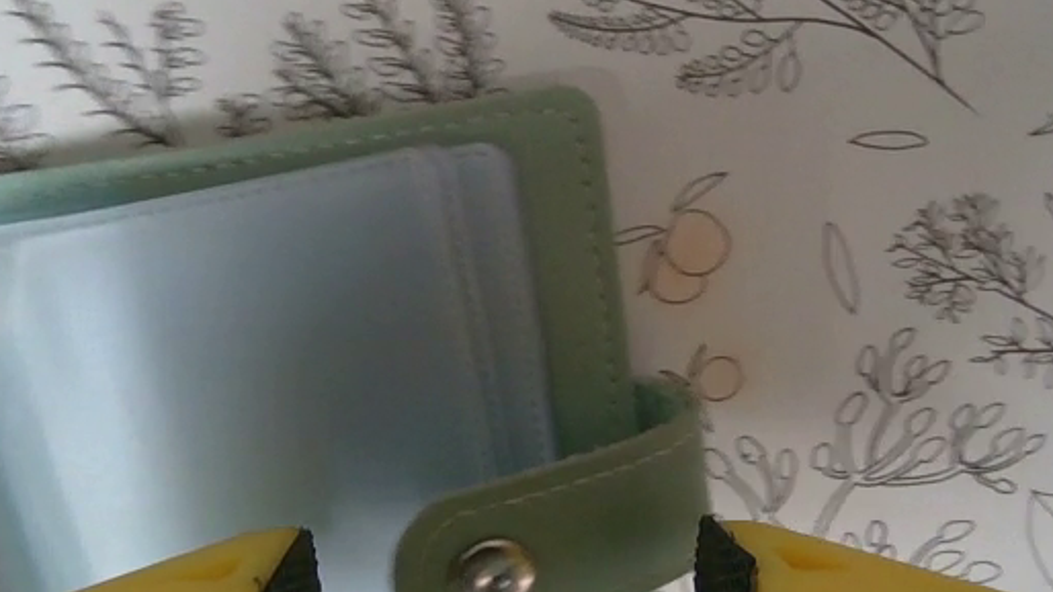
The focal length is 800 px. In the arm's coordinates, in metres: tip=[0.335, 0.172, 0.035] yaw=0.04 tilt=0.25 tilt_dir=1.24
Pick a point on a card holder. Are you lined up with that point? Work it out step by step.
Card holder: pixel (345, 330)
Where the gripper would land: (506, 543)
Gap right in the image ≈ -0.019 m
Gap up in the image ≈ 0.024 m
Image right, in the arm's axes = (cos(yaw), sin(yaw)) = (cos(0.04), sin(0.04)) = (0.999, 0.040)
Image up, in the arm's axes = (-sin(yaw), cos(yaw)) = (-0.040, 0.999)
Move = gap right × image right + gap up × image up = -0.019 × (0.999, 0.040) + 0.024 × (-0.040, 0.999) = (-0.020, 0.023) m
Target = tip + move = (0.335, 0.172) + (-0.020, 0.023) = (0.315, 0.195) m
Length of the move = √((-0.020)² + 0.023²) = 0.030 m
Lined up (within 0.02 m)? 0.030 ≥ 0.02, so no
